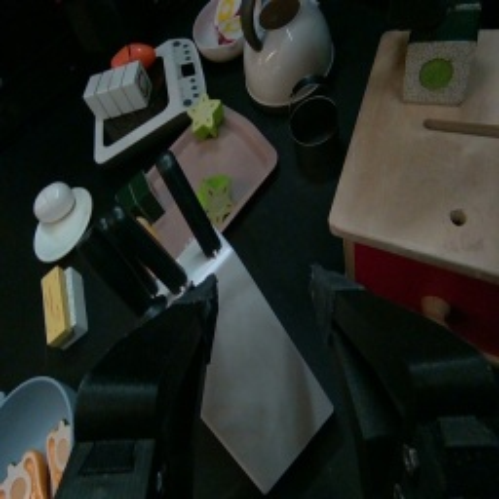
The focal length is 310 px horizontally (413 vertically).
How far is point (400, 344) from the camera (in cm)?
8.5
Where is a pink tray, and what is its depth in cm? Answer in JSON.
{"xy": [240, 151], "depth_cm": 37.4}
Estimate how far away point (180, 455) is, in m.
0.101
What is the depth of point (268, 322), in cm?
18.9
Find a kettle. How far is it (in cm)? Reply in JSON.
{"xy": [289, 41], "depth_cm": 35.0}
